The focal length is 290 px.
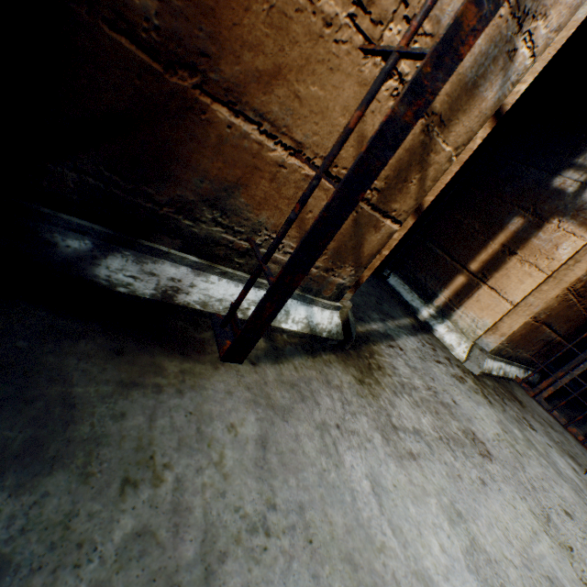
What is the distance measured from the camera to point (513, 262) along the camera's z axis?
2.49 m

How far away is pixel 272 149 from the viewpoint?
851mm

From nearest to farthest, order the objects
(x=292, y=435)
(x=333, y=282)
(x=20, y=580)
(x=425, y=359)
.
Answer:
(x=20, y=580), (x=292, y=435), (x=333, y=282), (x=425, y=359)

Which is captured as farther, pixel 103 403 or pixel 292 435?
pixel 292 435

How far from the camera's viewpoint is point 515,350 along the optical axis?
2814 mm

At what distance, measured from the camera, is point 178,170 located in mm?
795

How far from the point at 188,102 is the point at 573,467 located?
309 cm

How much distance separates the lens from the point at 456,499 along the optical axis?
3.43ft

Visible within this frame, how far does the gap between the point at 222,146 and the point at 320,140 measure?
0.96 ft

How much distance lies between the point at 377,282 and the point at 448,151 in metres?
2.12

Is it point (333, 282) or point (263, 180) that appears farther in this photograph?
point (333, 282)

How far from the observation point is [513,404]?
2414mm

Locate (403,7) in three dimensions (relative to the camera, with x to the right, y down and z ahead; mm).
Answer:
(279, -726, 746)

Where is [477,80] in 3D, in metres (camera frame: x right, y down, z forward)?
(0.59, -0.68, 0.94)

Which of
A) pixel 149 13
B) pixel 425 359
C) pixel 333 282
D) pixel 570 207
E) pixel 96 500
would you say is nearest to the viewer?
pixel 96 500

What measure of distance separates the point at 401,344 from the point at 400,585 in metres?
1.45

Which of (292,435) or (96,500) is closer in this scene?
(96,500)

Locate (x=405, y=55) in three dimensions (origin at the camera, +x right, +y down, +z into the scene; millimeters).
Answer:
(244, -517, 638)

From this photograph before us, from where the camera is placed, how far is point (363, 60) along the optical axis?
79 cm

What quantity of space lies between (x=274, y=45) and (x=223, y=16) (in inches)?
4.9

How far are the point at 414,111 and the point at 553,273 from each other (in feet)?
7.96

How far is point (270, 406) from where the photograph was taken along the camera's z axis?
2.91 feet

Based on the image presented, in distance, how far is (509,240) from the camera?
255 centimetres
